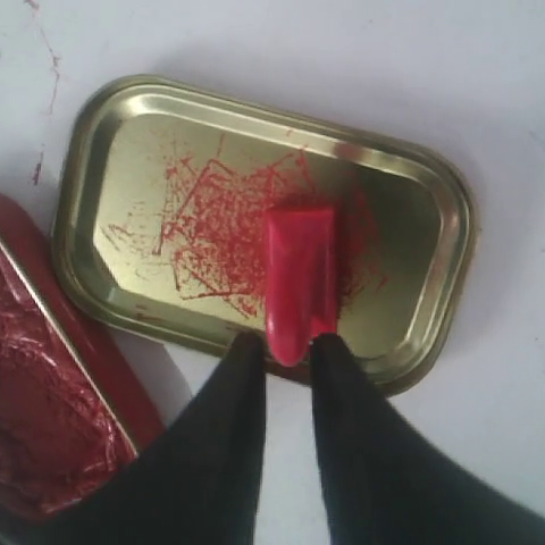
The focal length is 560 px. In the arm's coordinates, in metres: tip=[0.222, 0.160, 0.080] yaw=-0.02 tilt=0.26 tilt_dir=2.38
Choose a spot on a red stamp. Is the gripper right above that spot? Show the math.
Red stamp: at (302, 273)
Where the gripper would land: (306, 353)
Gap right in the picture ≈ -0.003 m
Gap up in the picture ≈ 0.020 m
Picture right, in the arm's axes = (cos(yaw), sin(yaw)) = (cos(-0.02), sin(-0.02)) = (1.000, -0.020)
Picture up, in the arm's axes = (-sin(yaw), cos(yaw)) = (0.020, 1.000)
Move = gap right × picture right + gap up × picture up = -0.003 × (1.000, -0.020) + 0.020 × (0.020, 1.000) = (-0.003, 0.020) m
New position = tip + move = (0.222, 0.160) + (-0.003, 0.020) = (0.219, 0.180) m
Length of the move = √((-0.003)² + 0.020²) = 0.02022 m
Lined up (within 0.02 m)? 0.02022 ≥ 0.02, so no
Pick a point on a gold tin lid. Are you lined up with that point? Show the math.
Gold tin lid: at (135, 158)
Where the gripper would land: (306, 353)
Gap right in the picture ≈ -0.067 m
Gap up in the picture ≈ 0.049 m
Picture right, in the arm's axes = (cos(yaw), sin(yaw)) = (cos(-0.02), sin(-0.02)) = (1.000, -0.020)
Picture up, in the arm's axes = (-sin(yaw), cos(yaw)) = (0.020, 1.000)
Move = gap right × picture right + gap up × picture up = -0.067 × (1.000, -0.020) + 0.049 × (0.020, 1.000) = (-0.066, 0.050) m
New position = tip + move = (0.222, 0.160) + (-0.066, 0.050) = (0.156, 0.210) m
Length of the move = √((-0.066)² + 0.050²) = 0.083 m
Lined up (within 0.02 m)? 0.083 ≥ 0.02, so no
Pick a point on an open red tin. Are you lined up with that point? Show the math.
Open red tin: at (118, 382)
Where the gripper would land: (306, 353)
Gap right in the picture ≈ -0.071 m
Gap up in the picture ≈ -0.029 m
Picture right, in the arm's axes = (cos(yaw), sin(yaw)) = (cos(-0.02), sin(-0.02)) = (1.000, -0.020)
Picture up, in the arm's axes = (-sin(yaw), cos(yaw)) = (0.020, 1.000)
Move = gap right × picture right + gap up × picture up = -0.071 × (1.000, -0.020) + (-0.029) × (0.020, 1.000) = (-0.072, -0.028) m
New position = tip + move = (0.222, 0.160) + (-0.072, -0.028) = (0.150, 0.132) m
Length of the move = √((-0.072)² + (-0.028)²) = 0.077 m
Lined up (within 0.02 m)? 0.077 ≥ 0.02, so no
